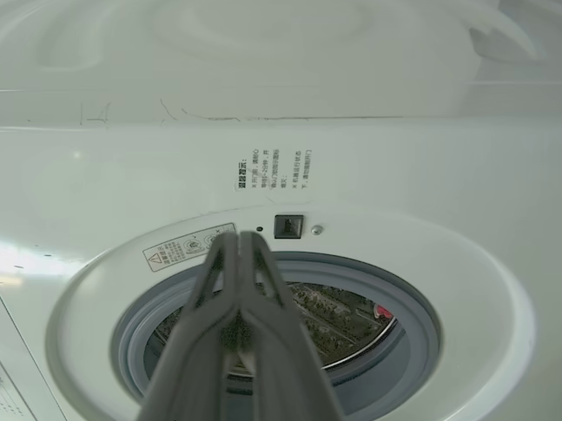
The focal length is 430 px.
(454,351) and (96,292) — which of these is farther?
(454,351)

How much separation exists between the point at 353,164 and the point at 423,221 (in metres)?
0.075

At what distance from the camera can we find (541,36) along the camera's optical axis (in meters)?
0.420

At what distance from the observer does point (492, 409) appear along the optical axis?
1.628ft

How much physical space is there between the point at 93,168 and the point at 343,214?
182 mm

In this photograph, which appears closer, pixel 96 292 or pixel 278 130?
pixel 278 130

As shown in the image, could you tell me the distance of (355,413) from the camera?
1.743 feet

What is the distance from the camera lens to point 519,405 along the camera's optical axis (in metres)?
0.497

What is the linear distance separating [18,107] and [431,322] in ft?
1.281

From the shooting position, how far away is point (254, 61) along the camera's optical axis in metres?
0.341

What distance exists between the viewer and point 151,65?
1.078 feet

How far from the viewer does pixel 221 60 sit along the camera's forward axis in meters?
0.343

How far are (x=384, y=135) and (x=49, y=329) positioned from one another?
1.074 feet

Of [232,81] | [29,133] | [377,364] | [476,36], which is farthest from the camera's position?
[377,364]

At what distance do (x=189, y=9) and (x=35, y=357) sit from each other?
0.410 meters

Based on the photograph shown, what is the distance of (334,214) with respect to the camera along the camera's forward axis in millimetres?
328

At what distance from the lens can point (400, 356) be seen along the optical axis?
50.7 centimetres

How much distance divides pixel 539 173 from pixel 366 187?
114 millimetres

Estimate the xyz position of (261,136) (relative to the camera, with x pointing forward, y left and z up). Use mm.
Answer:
(263, 12, 45)

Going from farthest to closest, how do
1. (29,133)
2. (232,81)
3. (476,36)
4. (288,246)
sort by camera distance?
(476,36)
(288,246)
(232,81)
(29,133)

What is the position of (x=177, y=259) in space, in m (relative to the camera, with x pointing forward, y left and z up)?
(0.345, 0.086, -0.040)

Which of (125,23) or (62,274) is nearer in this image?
(62,274)

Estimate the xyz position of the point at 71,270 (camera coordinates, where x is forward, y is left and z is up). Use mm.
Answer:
(318, 164, -47)
